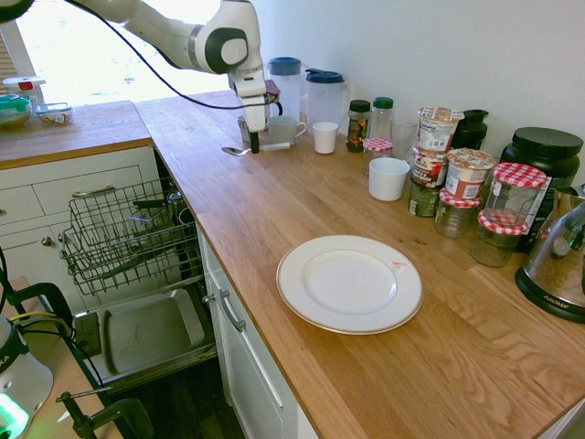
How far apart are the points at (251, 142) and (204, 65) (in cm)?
24.9
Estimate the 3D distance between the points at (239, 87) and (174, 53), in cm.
14.4
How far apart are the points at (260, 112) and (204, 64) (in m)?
0.152
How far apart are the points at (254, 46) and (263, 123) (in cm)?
16.2
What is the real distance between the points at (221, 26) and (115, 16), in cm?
20.8
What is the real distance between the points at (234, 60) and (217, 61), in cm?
4.0
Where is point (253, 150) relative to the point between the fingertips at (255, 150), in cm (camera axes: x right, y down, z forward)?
-0.4, 0.2, -1.2
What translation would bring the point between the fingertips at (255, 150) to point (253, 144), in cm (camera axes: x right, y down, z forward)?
-0.2, -1.0, -2.4
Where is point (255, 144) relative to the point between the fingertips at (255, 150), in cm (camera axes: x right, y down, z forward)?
0.3, -1.2, -2.5
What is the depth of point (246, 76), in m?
0.784
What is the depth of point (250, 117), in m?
0.788
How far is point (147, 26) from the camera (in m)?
0.669
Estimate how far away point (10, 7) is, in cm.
37.9
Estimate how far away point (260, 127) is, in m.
0.806
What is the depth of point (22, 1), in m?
0.386
